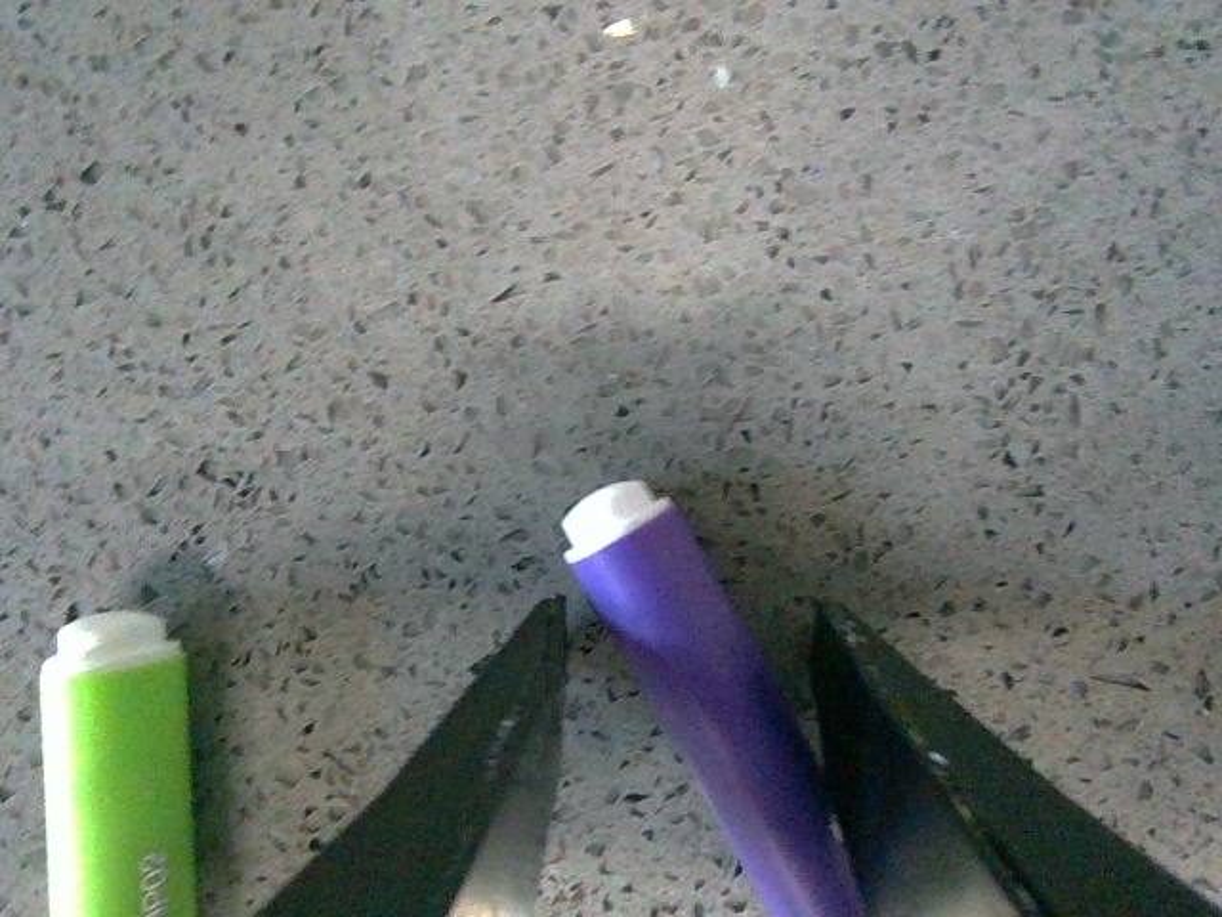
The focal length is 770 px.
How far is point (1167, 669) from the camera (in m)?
0.101
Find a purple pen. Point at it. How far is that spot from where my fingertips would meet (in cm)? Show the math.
Where the fingertips would meet: pixel (677, 630), depth ≈ 10.2 cm
Purple pen: pixel (638, 562), depth ≈ 9.2 cm
Ahead = object depth − fingertip depth = 9.2 − 10.2 = -1.0 cm
Right of the fingertips ≈ -0.6 cm
Down from the fingertips ≈ -1.0 cm
Distance = √(ahead² + right² + down²) = √((-1.0)² + (-0.6)² + (-1.0)²) = 1.5 cm
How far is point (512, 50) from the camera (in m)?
0.108
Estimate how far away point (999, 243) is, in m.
0.105
